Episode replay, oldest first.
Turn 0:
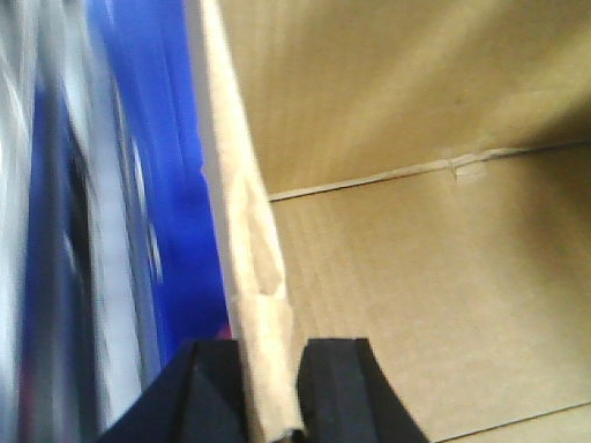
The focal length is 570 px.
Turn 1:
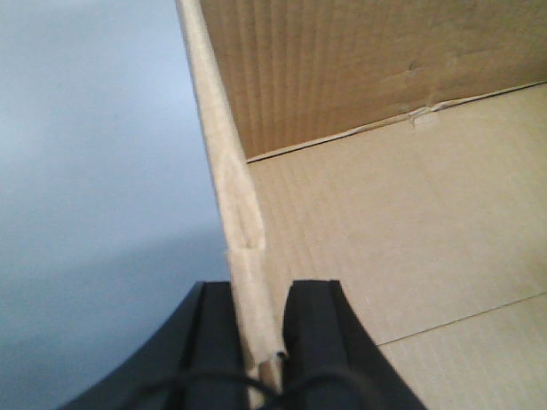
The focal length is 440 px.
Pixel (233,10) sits 0.19 m from the camera.
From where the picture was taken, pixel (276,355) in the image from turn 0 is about 0.09 m away.
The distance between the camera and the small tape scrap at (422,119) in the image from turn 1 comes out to 0.34 m.
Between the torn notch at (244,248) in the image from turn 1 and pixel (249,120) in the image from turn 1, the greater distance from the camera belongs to pixel (249,120) in the image from turn 1.
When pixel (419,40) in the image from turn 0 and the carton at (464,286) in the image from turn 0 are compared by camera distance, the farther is the carton at (464,286) in the image from turn 0.
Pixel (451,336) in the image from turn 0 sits 0.31 m from the camera.
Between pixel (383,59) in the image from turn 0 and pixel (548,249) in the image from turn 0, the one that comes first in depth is pixel (383,59) in the image from turn 0.
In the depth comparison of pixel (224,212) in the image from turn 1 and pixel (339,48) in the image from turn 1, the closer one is pixel (224,212) in the image from turn 1.
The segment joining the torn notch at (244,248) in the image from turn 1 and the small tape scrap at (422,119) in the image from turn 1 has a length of 0.29 m.
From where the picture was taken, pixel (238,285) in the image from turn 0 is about 0.10 m away.
